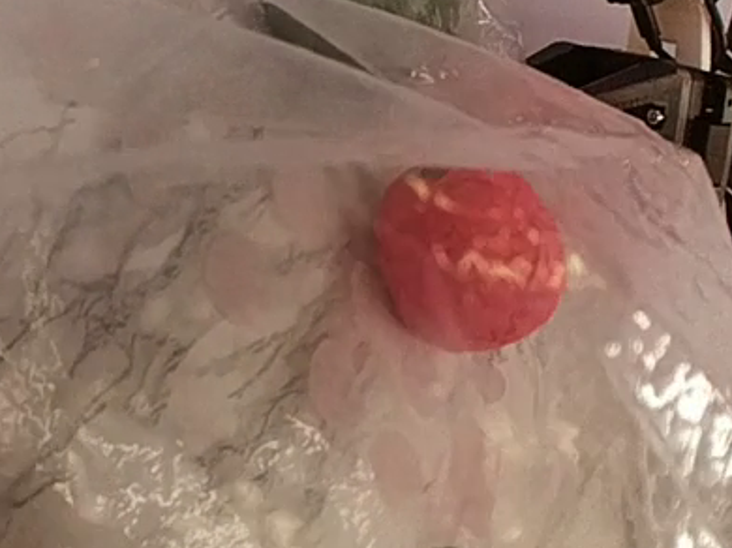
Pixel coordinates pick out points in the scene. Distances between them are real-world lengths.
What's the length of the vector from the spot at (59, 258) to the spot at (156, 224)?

Close to 1.2 inches.

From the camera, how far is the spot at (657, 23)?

Roughly 9.6 inches from the viewpoint.

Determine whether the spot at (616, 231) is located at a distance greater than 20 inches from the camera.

Nope

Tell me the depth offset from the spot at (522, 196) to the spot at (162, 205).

Around -2.0 inches, I think.

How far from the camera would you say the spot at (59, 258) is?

Depth: 4.6 inches.

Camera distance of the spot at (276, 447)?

Roughly 6.0 inches from the viewpoint.

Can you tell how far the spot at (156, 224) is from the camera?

That's 5.7 inches.

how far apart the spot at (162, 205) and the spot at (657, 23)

approx 8.8 inches

